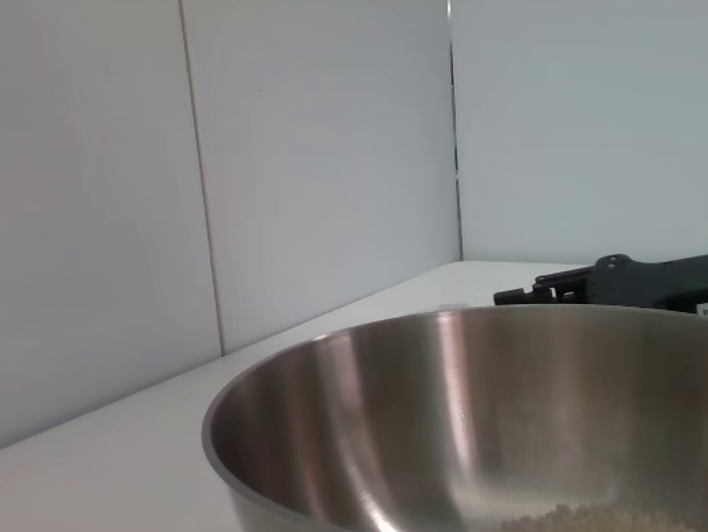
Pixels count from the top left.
less depth (pixel x=366, y=471 vs pixel x=46, y=45)	Pixel x=366, y=471.
deeper object, pixel x=322, y=527 vs pixel x=164, y=489	Pixel x=164, y=489.
pixel x=26, y=110 depth from viewpoint	52 centimetres.
